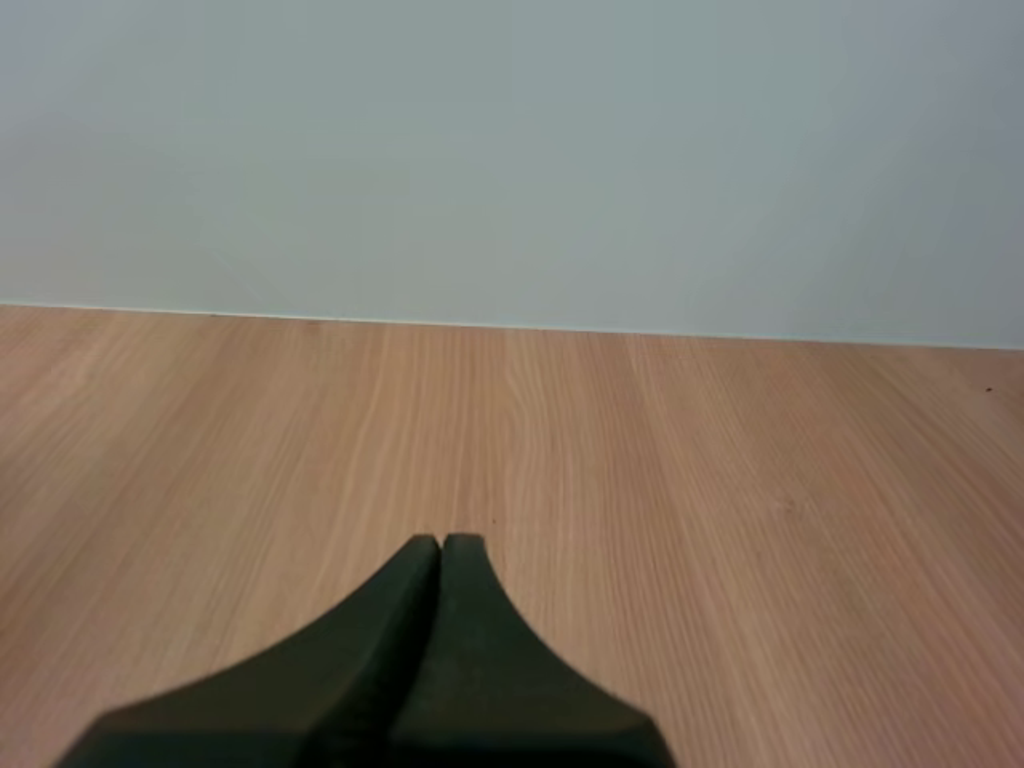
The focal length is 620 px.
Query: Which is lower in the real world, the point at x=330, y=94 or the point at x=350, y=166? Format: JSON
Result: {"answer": "point at x=350, y=166"}
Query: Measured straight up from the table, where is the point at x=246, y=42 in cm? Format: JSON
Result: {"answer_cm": 17.0}
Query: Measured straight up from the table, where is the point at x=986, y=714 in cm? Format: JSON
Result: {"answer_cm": 0.0}
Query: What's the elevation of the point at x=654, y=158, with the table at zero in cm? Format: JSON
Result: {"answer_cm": 12.2}
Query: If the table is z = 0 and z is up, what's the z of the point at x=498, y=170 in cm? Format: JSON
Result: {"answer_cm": 11.0}
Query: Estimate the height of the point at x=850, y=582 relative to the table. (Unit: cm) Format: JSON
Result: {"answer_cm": 0.0}
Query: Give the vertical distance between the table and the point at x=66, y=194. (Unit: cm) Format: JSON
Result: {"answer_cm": 8.3}
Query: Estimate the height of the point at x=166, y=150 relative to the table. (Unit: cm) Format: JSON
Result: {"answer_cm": 11.2}
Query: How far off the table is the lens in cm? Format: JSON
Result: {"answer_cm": 22.1}
